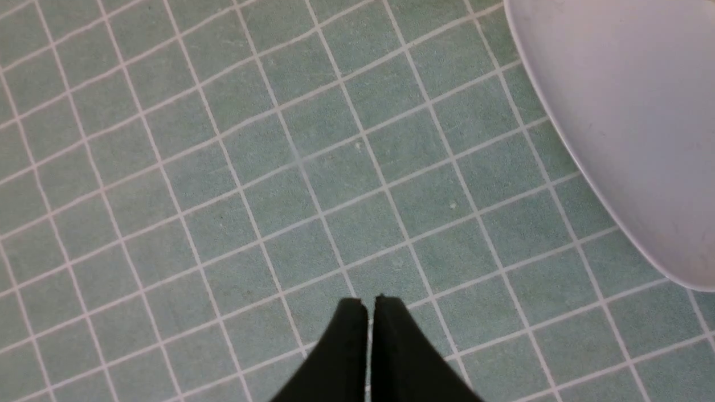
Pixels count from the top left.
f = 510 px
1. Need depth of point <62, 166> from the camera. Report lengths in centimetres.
38.3 cm
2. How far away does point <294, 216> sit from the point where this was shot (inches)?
13.8 in
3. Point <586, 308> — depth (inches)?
12.5 in
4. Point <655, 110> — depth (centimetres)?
31.4 cm
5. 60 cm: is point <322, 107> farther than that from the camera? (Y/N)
N
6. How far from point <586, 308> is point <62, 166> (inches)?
14.8 in
